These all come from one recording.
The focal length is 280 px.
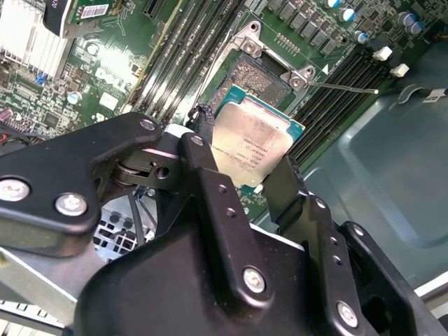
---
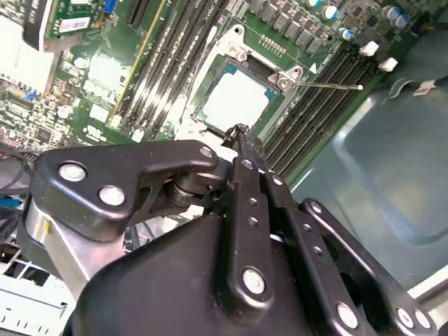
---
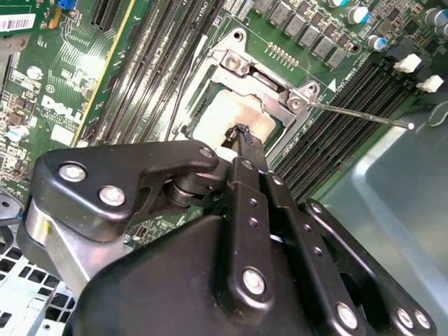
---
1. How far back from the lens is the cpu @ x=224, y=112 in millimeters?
About 174mm
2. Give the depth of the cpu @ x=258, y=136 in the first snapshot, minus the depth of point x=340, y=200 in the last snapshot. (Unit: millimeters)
-53mm
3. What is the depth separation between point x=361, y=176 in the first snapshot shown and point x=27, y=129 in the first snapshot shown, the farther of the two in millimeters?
About 40mm
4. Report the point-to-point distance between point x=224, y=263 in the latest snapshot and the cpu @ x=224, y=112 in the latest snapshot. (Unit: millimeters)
About 120mm
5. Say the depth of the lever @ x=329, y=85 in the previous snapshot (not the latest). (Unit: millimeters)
About 211mm
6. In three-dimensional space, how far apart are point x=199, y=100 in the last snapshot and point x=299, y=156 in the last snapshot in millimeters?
About 81mm
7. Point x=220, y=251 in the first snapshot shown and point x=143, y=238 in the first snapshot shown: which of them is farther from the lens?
Point x=143, y=238 in the first snapshot shown
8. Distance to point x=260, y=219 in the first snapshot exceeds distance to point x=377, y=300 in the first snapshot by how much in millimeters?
About 205mm
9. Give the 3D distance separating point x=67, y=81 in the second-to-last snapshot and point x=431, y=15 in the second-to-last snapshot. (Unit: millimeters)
About 282mm
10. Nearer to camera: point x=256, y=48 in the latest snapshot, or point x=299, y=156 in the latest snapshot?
Point x=256, y=48 in the latest snapshot
